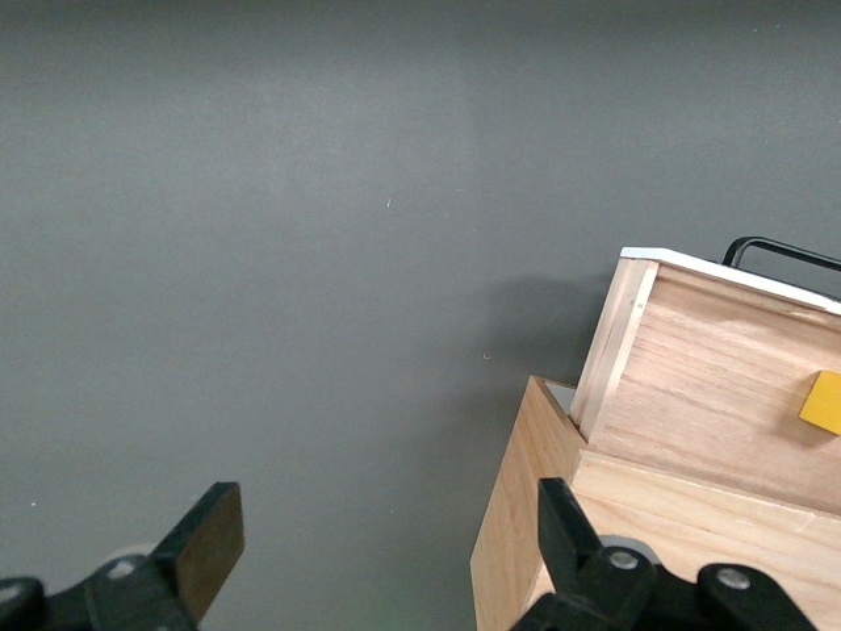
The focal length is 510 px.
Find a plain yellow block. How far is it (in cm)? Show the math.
Pixel: (821, 408)
Edges: (820, 372), (820, 426)
Size in the image = 426 - 372 = 54 px
Physical size ≈ 4.8 cm
Distance from the camera = focal length × physical size / size in the image = 510 × 4.8 / 54 = 45.3 cm
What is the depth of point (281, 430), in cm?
61.4
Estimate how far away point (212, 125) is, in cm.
54.1
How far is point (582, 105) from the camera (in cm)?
53.2
